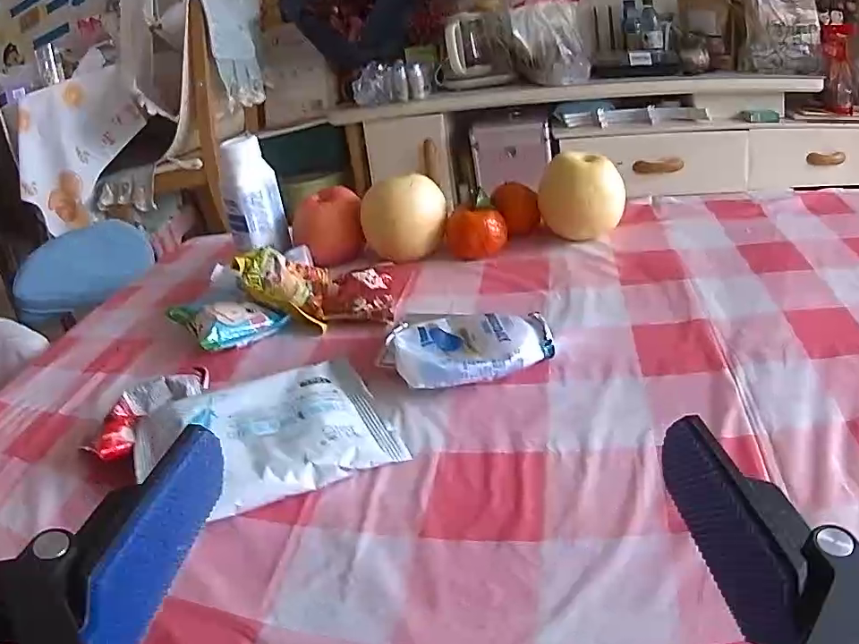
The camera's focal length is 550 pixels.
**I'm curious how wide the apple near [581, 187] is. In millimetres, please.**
It measures about 79 millimetres.

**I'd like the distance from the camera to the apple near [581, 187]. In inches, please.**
18.2 inches, roughly.

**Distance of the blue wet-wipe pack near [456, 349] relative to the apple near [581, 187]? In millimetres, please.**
~216 millimetres

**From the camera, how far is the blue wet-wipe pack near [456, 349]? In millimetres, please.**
About 323 millimetres.

